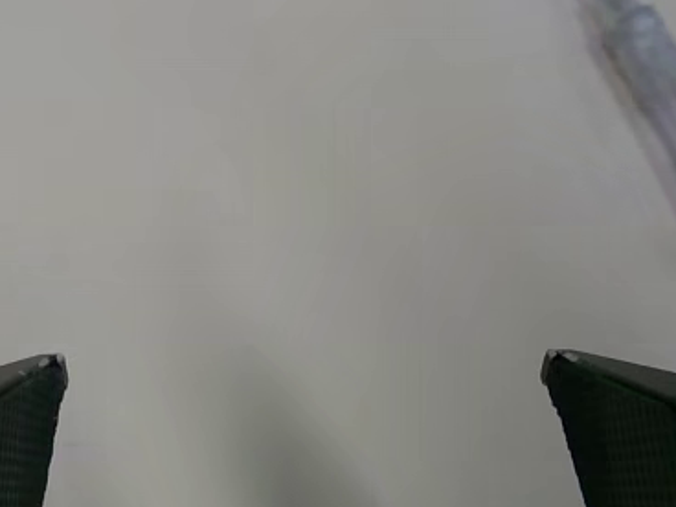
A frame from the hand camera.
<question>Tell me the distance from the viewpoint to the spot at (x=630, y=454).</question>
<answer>8.2 centimetres.</answer>
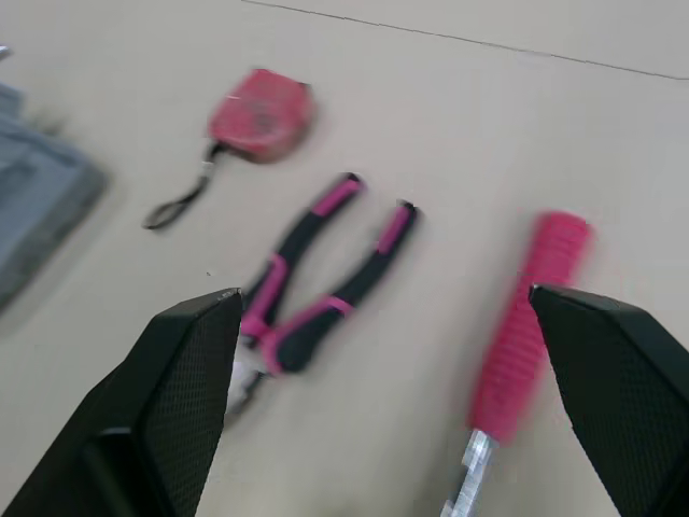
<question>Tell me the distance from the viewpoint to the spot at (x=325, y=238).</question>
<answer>22.4 centimetres.</answer>
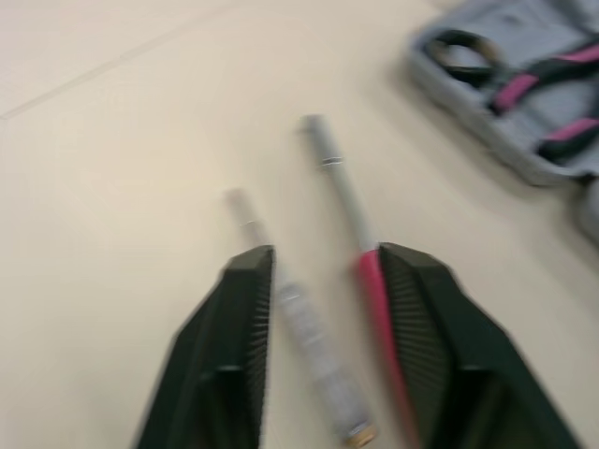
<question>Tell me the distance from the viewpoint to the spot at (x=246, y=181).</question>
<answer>20.3 centimetres.</answer>
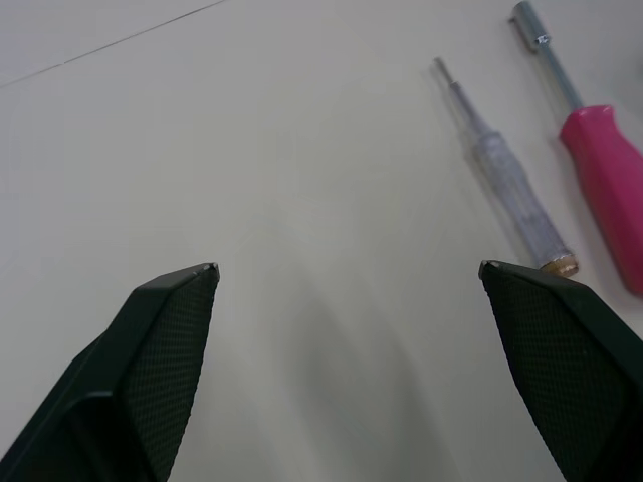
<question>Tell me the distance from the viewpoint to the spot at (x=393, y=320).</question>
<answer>15.3 centimetres.</answer>
